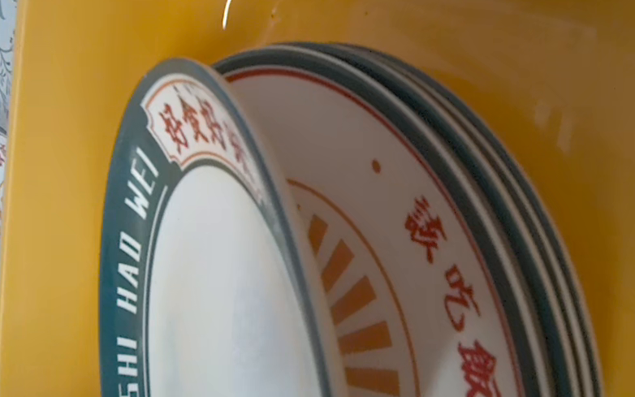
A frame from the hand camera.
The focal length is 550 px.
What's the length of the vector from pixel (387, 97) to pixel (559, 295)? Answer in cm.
~5.5 centimetres
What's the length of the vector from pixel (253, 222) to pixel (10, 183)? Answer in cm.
~10.7 centimetres
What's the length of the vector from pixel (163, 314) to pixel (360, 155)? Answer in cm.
~9.1 centimetres
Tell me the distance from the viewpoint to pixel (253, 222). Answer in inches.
~5.1 inches
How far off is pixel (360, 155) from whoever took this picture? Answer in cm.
~12.9 centimetres
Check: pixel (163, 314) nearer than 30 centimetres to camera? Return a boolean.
true
